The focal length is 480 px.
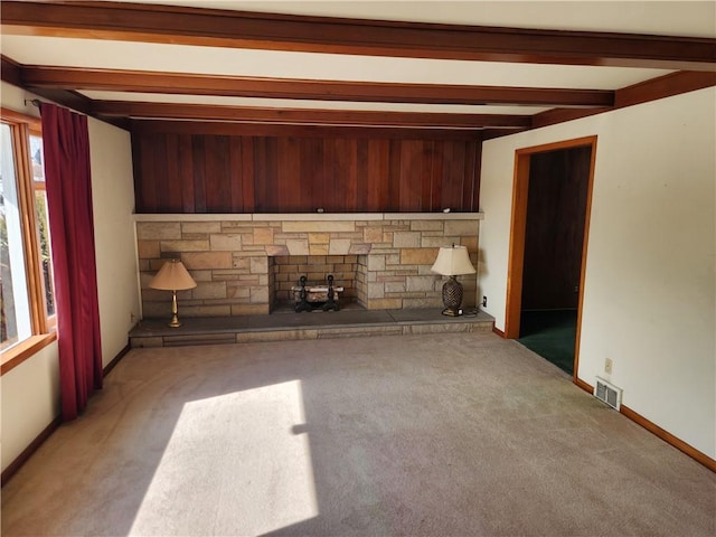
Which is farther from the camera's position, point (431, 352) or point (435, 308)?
point (435, 308)

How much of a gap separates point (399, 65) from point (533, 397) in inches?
105

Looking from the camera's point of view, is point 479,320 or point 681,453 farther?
point 479,320

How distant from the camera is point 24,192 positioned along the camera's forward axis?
117 inches

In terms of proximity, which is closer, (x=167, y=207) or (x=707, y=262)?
(x=707, y=262)

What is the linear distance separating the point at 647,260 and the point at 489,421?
1542 millimetres

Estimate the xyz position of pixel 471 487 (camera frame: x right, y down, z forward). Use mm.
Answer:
(621, 1197, 2609)

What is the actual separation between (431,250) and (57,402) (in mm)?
3995

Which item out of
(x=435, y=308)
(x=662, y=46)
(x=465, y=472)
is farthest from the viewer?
(x=435, y=308)

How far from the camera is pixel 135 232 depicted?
5.04 meters

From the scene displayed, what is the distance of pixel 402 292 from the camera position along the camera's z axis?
5785mm

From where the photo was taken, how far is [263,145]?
5.30 meters

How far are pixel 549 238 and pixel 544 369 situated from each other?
8.44ft

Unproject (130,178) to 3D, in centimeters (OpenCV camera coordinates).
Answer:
(-238, -94, 498)

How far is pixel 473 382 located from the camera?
4.04 metres

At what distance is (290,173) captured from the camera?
5.40 m

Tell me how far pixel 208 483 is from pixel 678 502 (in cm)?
250

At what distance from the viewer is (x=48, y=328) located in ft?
10.6

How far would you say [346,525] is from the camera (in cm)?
231

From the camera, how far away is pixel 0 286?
2.86 metres

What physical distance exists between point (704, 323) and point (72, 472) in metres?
3.76

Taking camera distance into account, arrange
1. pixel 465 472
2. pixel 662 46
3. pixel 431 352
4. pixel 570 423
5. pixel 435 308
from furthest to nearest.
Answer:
pixel 435 308 → pixel 431 352 → pixel 570 423 → pixel 465 472 → pixel 662 46

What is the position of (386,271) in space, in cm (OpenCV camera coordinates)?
(34, 3, 568)
